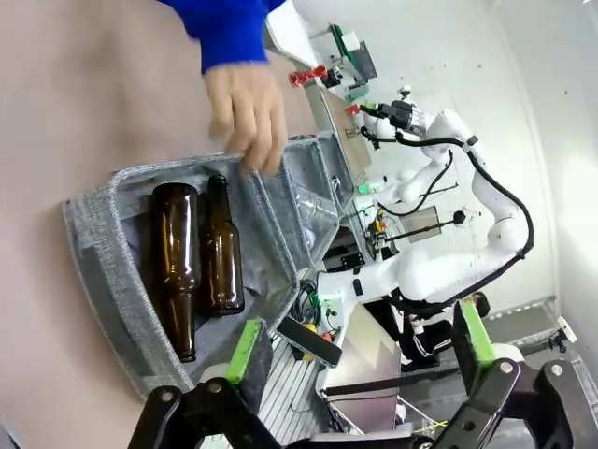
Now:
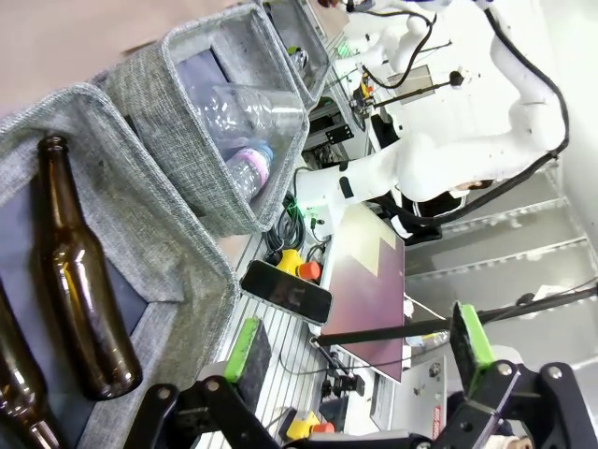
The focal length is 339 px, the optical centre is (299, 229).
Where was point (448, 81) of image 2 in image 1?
[452, 220]
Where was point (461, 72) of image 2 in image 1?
[464, 211]
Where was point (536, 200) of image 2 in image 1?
[533, 332]
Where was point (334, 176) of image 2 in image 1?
[349, 277]
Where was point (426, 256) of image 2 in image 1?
[423, 386]
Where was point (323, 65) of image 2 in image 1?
[349, 191]
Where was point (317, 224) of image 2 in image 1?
[331, 314]
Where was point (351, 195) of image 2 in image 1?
[361, 293]
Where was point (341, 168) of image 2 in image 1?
[354, 272]
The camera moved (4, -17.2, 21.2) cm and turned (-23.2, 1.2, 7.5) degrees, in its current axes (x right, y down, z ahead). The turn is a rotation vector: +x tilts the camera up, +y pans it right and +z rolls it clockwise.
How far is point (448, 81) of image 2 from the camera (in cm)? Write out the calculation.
In image 1: (452, 220)
Lens distortion: too large to triangulate
Depth by eye ≈ 191.1 cm
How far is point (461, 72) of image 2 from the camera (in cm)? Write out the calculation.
In image 1: (464, 211)
Lens distortion: too large to triangulate
Depth by eye ≈ 189.7 cm
